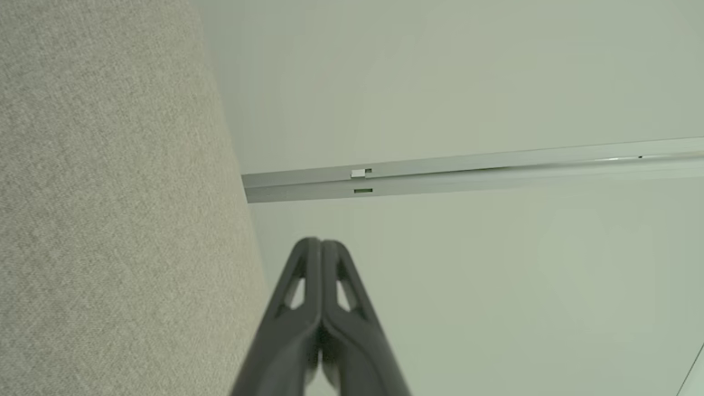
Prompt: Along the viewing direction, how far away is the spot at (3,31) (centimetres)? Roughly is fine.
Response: 15 centimetres

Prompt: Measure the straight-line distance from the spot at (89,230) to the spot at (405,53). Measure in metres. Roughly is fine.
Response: 0.46 metres

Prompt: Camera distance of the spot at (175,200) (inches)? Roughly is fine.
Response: 10 inches

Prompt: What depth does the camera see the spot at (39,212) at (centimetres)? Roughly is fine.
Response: 15 centimetres

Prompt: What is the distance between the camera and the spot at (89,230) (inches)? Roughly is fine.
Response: 7 inches

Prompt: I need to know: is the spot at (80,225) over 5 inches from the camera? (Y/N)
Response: Y

